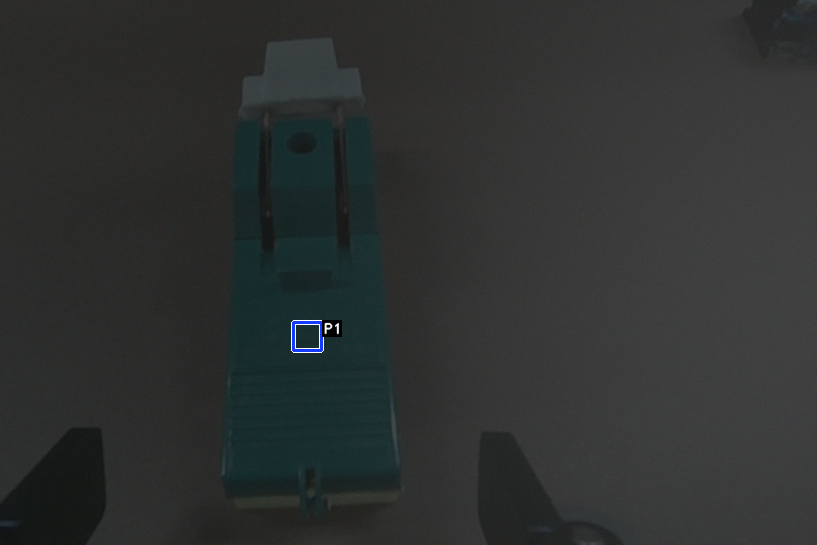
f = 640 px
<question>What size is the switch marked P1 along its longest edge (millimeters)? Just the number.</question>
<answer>140</answer>
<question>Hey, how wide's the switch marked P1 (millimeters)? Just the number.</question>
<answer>42</answer>
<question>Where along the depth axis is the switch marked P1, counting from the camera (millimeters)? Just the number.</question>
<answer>167</answer>
